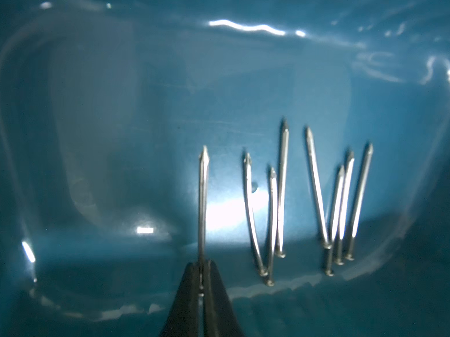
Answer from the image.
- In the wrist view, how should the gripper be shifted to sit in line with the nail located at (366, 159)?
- right by 3.5in, then up by 1.7in
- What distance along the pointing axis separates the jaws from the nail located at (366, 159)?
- 1.3in
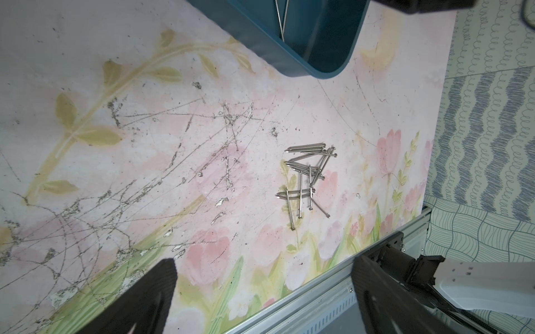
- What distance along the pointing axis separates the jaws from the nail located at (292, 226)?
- 6.5in
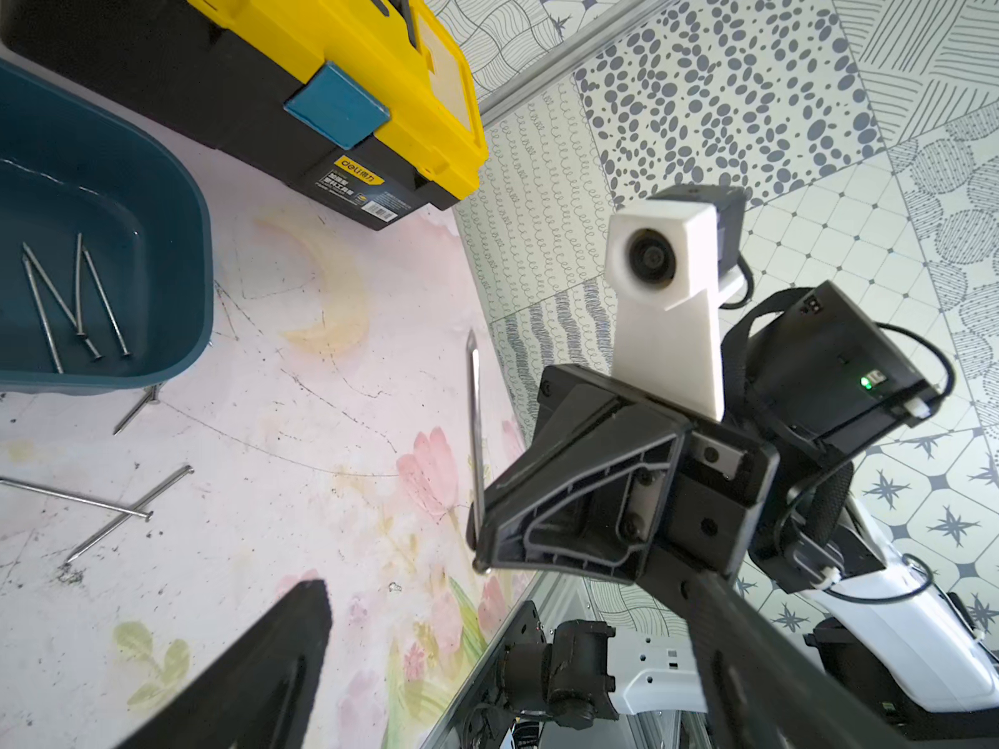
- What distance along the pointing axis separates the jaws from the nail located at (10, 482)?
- 4.5in
